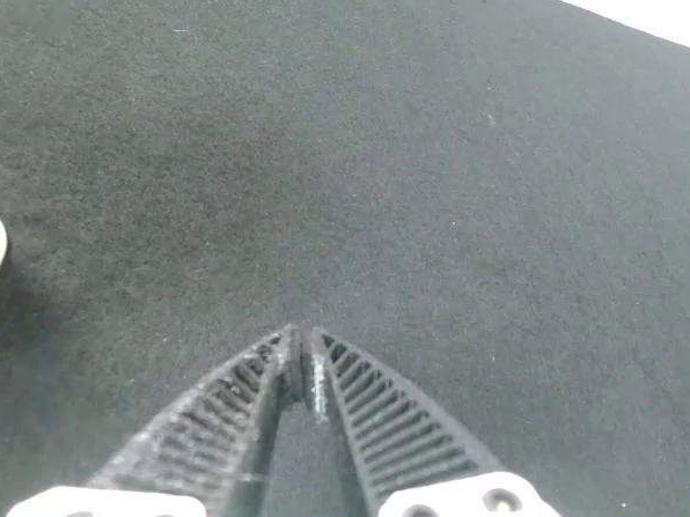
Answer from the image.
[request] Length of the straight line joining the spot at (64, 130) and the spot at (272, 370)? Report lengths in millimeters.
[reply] 148 millimeters.
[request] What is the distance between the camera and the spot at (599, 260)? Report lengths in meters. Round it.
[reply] 0.28 meters.
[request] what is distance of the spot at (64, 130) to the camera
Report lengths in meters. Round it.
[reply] 0.21 meters.
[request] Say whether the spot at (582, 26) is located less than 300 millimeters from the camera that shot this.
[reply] No.
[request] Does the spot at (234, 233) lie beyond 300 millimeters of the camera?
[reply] No.
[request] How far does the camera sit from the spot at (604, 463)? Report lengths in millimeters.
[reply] 218 millimeters.
